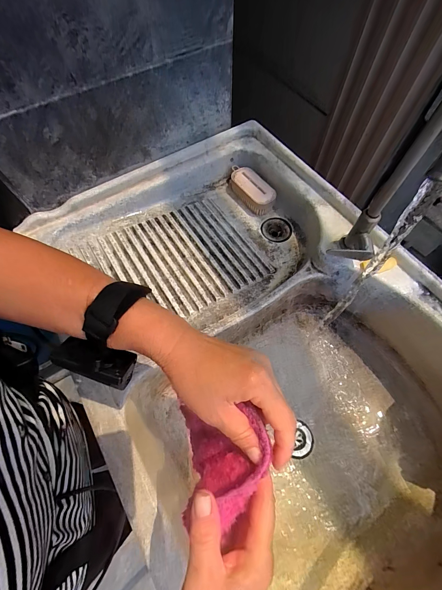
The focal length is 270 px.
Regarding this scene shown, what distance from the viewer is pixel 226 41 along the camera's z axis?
46.7 cm

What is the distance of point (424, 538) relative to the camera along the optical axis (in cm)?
43.0

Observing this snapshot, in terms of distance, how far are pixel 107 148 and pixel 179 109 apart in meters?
0.157

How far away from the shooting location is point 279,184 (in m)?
0.589

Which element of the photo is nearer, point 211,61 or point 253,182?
point 211,61

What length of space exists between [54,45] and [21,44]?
40 millimetres

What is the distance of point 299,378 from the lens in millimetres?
574

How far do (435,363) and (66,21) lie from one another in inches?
30.12

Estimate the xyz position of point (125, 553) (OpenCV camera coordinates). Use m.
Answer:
(-0.325, 0.878, 0.905)

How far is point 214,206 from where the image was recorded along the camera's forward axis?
613mm

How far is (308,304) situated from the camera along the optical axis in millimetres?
592

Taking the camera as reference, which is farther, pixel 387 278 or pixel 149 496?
pixel 387 278

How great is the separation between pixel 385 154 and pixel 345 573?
2.142 ft

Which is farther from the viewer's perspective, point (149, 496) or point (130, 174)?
point (130, 174)

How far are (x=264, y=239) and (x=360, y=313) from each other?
254 mm

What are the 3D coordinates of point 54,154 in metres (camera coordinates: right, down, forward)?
(-0.288, -0.242, 0.459)

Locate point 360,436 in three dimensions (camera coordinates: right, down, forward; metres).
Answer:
(0.275, 0.278, 0.524)

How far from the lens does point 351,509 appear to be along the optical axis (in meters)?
0.472

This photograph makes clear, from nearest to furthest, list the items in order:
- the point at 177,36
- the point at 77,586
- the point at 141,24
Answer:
the point at 77,586, the point at 141,24, the point at 177,36

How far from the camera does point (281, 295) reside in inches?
19.88

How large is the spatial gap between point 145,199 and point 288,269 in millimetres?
340

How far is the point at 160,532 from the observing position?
31.7cm

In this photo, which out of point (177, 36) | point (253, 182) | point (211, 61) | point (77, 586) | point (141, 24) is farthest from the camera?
point (253, 182)
